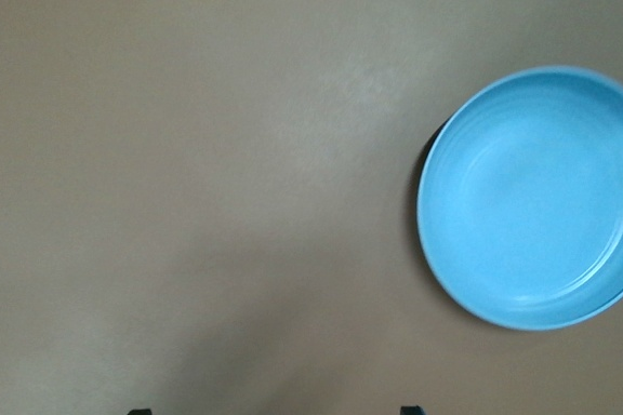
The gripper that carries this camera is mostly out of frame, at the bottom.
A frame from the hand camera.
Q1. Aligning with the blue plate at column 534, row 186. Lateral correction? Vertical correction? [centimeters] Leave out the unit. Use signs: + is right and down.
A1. 19.7, -9.9

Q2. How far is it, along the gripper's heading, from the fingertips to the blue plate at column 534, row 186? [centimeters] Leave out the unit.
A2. 18.1

